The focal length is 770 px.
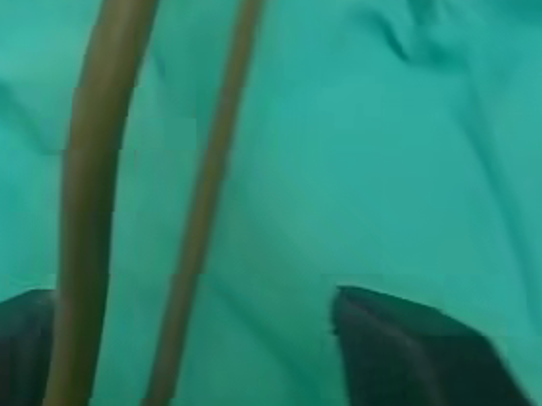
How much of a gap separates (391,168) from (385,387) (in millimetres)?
86

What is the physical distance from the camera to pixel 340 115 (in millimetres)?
175

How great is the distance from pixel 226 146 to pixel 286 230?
23mm

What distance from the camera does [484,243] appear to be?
0.16 m

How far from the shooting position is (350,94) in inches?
6.97

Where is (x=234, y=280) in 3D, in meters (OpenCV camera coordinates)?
(-0.008, 0.016, 0.154)

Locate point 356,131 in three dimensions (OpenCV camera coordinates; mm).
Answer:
(18, -15, 173)

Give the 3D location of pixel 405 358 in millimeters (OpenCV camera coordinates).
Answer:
(14, 17, 84)

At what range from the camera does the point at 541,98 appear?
17.6cm

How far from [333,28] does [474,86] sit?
33mm

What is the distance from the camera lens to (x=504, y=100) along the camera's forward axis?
0.18m

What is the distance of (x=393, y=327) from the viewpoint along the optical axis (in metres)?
0.09

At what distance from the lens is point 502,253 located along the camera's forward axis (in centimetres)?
16.2

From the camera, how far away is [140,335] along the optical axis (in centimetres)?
14.8

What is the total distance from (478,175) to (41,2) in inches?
4.27

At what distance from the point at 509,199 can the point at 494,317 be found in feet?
0.09

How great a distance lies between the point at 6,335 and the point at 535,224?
0.12m

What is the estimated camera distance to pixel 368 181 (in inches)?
6.61
